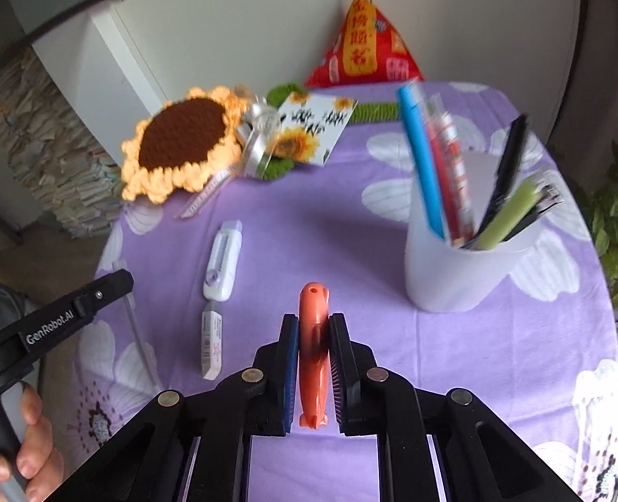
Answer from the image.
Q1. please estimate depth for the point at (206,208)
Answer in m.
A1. About 0.290 m.

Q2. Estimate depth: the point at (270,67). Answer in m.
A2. About 0.505 m.

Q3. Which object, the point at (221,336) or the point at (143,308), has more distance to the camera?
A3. The point at (143,308).

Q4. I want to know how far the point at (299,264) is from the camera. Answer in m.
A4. About 0.230 m.

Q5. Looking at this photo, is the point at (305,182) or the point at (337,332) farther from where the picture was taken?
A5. The point at (305,182).

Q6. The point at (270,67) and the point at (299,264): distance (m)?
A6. About 0.502 m.

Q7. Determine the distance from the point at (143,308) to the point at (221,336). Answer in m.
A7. About 0.106 m.

